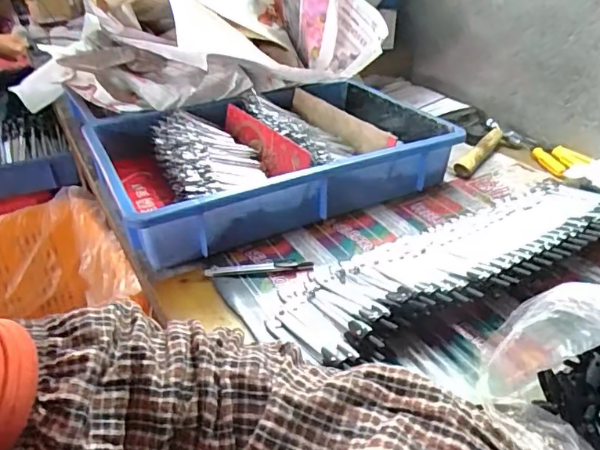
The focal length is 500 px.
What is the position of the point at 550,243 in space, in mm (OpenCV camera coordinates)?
(243, 18, 487)

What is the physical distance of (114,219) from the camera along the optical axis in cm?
63.7

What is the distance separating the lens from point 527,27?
0.729m

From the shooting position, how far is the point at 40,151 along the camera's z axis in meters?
1.018

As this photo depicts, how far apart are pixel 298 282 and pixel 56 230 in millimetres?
581

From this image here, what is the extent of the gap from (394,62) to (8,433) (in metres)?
0.894

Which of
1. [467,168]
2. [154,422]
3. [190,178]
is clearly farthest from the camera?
[467,168]

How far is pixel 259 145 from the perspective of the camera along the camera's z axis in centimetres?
66.8

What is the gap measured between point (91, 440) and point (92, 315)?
62mm

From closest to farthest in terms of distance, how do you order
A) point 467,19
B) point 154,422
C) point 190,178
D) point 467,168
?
point 154,422
point 190,178
point 467,168
point 467,19

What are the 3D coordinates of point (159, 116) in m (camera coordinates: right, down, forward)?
(-0.198, -0.153, 0.708)

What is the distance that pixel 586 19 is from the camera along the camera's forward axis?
0.667 metres

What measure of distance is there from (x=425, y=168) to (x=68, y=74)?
1.746 ft

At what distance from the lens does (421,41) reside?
0.935 metres

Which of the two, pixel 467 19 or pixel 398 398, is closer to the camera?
pixel 398 398

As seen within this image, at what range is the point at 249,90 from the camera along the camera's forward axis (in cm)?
76.5

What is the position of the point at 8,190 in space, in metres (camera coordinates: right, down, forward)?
(-0.580, -0.069, 0.998)

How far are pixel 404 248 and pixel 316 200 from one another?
0.116 metres

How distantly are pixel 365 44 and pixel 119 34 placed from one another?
0.345 m

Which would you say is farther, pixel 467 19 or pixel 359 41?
pixel 467 19

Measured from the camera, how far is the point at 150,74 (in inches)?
29.78

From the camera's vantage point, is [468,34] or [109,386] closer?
[109,386]

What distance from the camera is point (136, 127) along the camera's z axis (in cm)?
71.3
